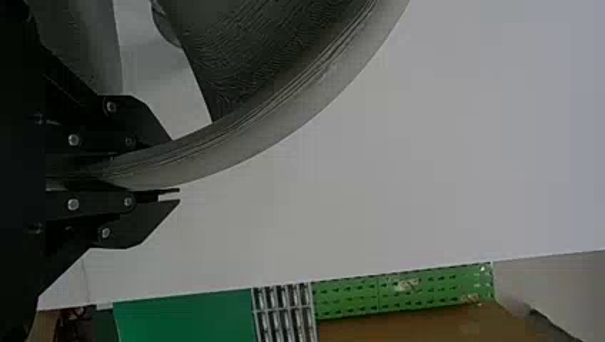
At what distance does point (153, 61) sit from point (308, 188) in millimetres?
224

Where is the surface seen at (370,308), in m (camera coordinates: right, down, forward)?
(0.284, 0.579, 1.317)

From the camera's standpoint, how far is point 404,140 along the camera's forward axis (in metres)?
0.348

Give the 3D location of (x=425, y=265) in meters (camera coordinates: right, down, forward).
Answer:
(0.145, 0.109, 0.364)

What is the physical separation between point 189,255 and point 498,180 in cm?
37.2

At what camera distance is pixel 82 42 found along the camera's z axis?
13.4cm

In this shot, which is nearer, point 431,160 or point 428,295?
point 431,160

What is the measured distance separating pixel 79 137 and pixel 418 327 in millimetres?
1380

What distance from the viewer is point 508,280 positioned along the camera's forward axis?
1.356 metres

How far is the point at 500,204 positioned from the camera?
355 mm

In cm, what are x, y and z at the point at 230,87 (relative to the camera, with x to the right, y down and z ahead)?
(-3.0, -3.5, 12.5)

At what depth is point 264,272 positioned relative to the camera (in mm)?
367

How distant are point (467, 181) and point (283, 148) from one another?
0.703 feet

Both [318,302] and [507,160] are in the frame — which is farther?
[318,302]

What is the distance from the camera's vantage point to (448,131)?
34.6 centimetres

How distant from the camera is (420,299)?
51.55 inches

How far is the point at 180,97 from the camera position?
34.5cm

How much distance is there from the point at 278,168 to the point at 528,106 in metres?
0.289

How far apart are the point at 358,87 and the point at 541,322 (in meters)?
1.568

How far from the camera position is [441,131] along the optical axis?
0.346m

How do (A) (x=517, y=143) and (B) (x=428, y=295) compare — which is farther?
(B) (x=428, y=295)
